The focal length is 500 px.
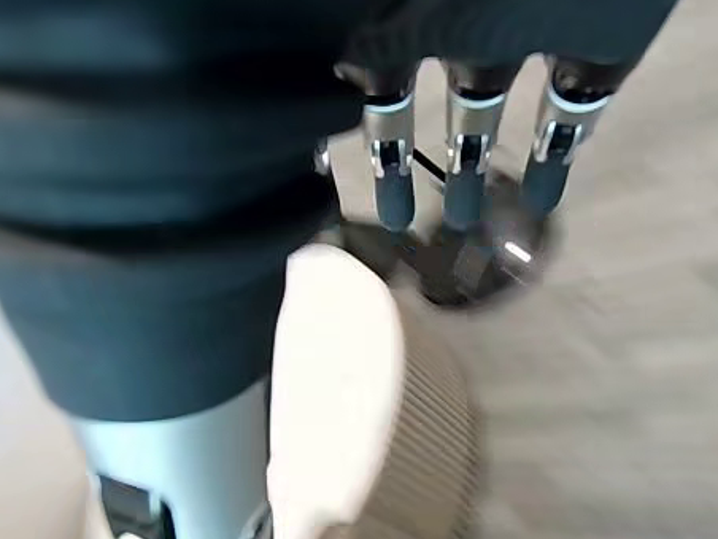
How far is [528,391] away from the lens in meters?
0.787

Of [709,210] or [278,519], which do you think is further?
[709,210]

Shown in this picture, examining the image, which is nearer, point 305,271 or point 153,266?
point 153,266

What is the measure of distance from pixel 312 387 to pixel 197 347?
658 millimetres

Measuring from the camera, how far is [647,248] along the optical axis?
0.825 metres

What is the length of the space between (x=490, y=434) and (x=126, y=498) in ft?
2.591

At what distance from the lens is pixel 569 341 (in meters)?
0.801

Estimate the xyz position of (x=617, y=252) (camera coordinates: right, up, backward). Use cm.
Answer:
(43.9, 2.7, -85.6)

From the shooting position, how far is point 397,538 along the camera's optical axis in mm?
549

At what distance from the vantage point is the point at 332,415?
629 millimetres

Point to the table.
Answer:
(432,473)

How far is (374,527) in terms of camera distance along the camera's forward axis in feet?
1.718

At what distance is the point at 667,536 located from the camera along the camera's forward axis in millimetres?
569

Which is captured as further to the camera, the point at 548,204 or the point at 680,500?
the point at 680,500

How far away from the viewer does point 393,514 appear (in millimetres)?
543

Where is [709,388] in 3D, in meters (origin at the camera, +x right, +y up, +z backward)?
(0.462, -0.158, -0.644)

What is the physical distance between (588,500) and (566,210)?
551 millimetres

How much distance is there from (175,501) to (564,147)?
14.7cm
